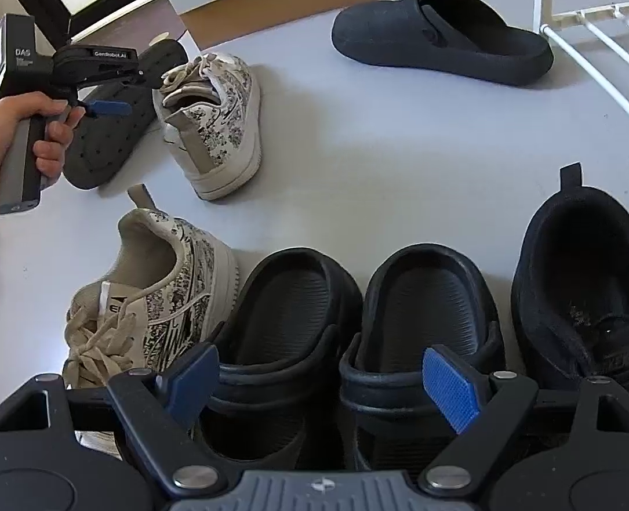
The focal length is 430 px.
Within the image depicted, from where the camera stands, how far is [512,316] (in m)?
0.287

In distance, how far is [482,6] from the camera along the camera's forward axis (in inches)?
17.35

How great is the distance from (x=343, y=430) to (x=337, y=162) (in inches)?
11.05

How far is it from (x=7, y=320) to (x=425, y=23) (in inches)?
27.40

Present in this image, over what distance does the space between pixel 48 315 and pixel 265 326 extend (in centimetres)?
36.4

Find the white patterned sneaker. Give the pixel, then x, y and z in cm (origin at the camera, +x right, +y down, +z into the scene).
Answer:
(214, 130), at (-10.4, -12.9, 42.5)

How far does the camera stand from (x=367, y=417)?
21.0cm

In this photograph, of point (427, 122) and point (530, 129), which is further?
point (427, 122)

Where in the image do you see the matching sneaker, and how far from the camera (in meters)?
(150,304), 0.305 meters

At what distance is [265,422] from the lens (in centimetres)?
24.5

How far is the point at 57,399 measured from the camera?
0.074 meters

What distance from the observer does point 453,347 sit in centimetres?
26.9

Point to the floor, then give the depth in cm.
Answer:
(388,136), 45.3 cm

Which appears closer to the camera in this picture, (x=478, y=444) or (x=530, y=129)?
(x=478, y=444)

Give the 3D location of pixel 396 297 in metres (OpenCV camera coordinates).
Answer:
(0.057, 0.029, 0.297)

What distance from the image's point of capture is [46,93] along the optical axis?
1.046ft

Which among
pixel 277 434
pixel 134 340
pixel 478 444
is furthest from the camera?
pixel 134 340

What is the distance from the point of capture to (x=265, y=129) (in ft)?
1.744

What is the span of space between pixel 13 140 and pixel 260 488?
365mm

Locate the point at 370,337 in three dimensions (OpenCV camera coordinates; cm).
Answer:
(3.6, 5.3, 27.3)
